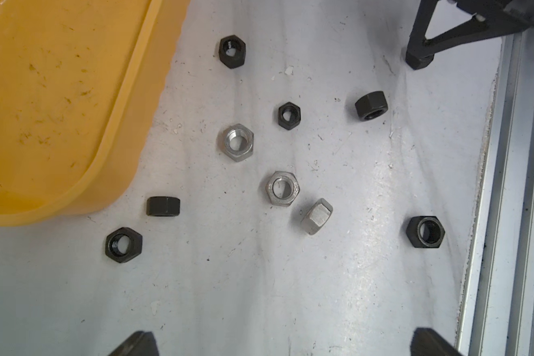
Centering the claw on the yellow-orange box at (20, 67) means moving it 0.190 m to the left and 0.069 m up.
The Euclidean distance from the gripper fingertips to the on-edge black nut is 0.175 m.
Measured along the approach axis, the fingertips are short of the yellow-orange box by 0.158 m.
